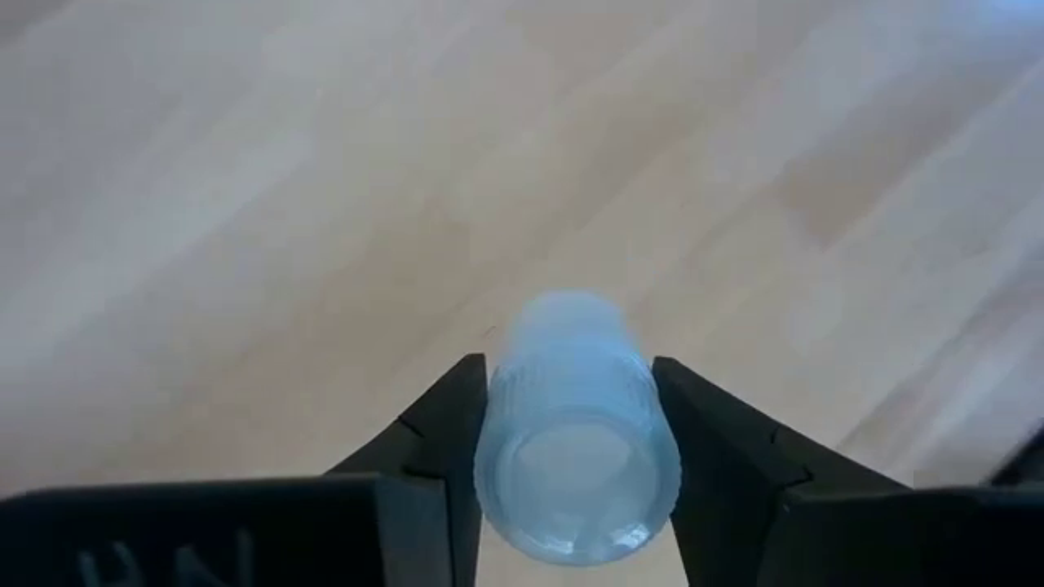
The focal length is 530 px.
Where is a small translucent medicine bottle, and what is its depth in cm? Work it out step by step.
Pixel: (575, 432)
Edges: (483, 428), (669, 428)
Size in pixels = 669 - 483 = 186 px
Physical size: about 2.9 cm
Distance = focal length * physical size / size in pixels = 530 * 2.9 / 186 = 8.3 cm
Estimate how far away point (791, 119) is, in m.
0.265
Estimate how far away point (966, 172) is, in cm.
28.9
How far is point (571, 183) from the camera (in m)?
0.244
